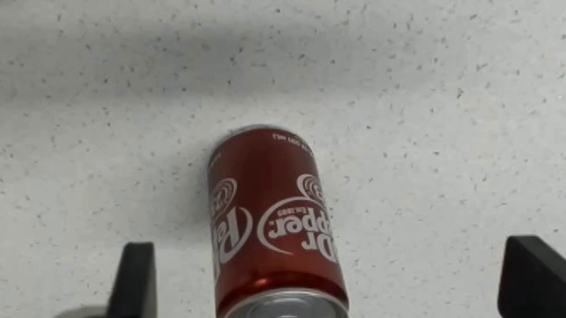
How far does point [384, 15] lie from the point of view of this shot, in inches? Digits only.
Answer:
11.7
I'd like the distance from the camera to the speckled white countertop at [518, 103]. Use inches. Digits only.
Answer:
13.4
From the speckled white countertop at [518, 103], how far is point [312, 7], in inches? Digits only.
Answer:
4.9
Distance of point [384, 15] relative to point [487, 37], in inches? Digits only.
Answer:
2.0
